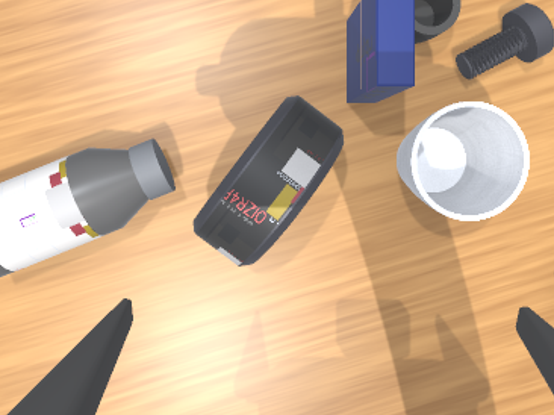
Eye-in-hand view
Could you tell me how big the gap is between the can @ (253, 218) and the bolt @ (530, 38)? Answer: About 0.081 m
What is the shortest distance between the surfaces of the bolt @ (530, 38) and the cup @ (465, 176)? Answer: About 0.026 m
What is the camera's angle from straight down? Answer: About 6 deg
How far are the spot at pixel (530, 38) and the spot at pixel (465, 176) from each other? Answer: About 0.080 m
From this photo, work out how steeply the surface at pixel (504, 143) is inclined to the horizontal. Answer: About 84 deg
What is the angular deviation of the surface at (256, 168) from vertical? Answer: About 88 deg
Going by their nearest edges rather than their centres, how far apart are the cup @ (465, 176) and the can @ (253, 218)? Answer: About 0.031 m
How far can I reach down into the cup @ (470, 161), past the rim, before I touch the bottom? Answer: About 0.054 m
